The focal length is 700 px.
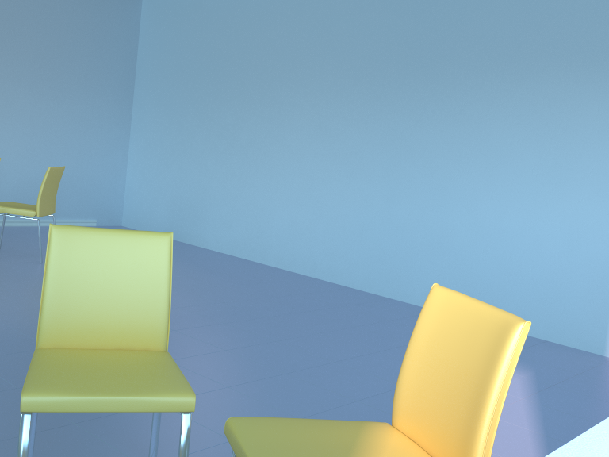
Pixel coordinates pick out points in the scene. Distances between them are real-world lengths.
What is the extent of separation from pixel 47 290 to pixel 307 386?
1.41 meters

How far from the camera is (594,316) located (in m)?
4.22

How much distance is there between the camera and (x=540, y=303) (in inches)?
175

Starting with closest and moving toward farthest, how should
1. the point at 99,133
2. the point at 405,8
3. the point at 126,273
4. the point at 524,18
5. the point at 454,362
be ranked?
the point at 454,362 → the point at 126,273 → the point at 524,18 → the point at 405,8 → the point at 99,133

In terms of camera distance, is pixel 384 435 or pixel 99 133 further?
pixel 99 133

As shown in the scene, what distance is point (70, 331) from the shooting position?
1903mm

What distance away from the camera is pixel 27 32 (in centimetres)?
652

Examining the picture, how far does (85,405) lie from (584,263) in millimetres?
3458

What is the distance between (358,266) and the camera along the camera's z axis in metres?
5.42

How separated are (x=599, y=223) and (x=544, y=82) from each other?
976mm

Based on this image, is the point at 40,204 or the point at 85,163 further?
the point at 85,163

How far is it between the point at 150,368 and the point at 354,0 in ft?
14.7

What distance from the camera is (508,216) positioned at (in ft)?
15.1

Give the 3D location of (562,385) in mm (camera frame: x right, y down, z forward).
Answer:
(1236, 753, 3466)

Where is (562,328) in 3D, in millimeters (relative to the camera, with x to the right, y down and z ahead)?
(1556, 599, 4351)

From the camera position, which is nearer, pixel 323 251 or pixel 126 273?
pixel 126 273

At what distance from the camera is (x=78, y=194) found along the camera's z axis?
23.7 feet

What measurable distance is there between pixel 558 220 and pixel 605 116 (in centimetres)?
68

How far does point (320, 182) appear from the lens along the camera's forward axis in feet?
18.7

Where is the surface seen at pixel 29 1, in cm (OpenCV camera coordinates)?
(-261, -215, 649)

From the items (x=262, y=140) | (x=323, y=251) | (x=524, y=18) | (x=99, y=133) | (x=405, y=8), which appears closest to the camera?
(x=524, y=18)

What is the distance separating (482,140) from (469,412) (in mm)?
3636

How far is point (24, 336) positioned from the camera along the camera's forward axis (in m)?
3.21
